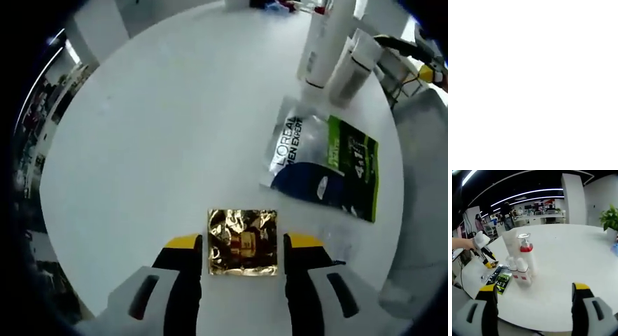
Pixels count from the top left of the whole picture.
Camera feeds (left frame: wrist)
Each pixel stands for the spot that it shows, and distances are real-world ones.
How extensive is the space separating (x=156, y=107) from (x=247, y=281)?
0.241 m

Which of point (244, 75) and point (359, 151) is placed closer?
point (359, 151)

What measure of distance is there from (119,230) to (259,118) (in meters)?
0.218

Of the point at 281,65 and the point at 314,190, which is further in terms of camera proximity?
the point at 281,65

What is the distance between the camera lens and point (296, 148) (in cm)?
14.4

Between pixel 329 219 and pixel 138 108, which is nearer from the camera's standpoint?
pixel 329 219

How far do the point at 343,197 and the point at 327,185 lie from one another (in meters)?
0.025

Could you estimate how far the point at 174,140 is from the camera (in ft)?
0.514

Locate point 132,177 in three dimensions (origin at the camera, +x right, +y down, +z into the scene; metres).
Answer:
(-0.129, 0.006, 0.145)

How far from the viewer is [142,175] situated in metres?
0.146

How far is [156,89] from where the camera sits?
190 mm

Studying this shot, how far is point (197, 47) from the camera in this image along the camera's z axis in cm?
23.0

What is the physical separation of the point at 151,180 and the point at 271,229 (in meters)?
0.134

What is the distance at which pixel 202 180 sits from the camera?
0.142 meters

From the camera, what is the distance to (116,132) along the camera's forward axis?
16.9cm

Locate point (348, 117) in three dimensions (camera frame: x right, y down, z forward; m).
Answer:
(0.161, -0.080, 0.162)

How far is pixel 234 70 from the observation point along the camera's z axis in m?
0.192
